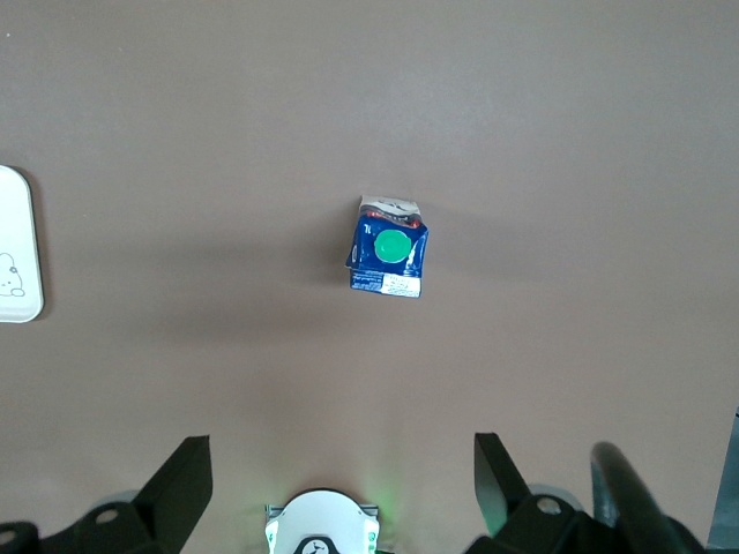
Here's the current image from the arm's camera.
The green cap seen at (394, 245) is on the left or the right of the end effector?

Right, that's it.

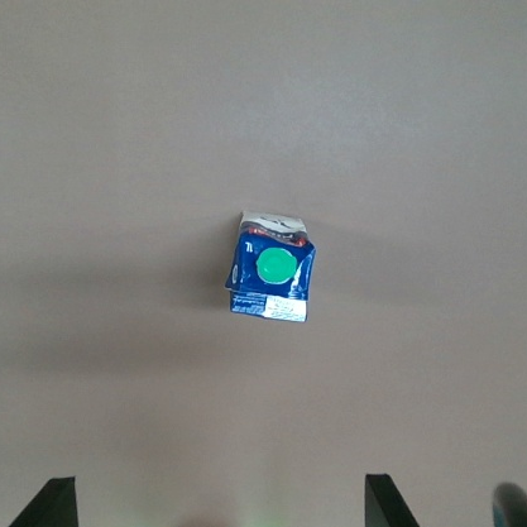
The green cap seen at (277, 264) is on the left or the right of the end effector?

Right, that's it.

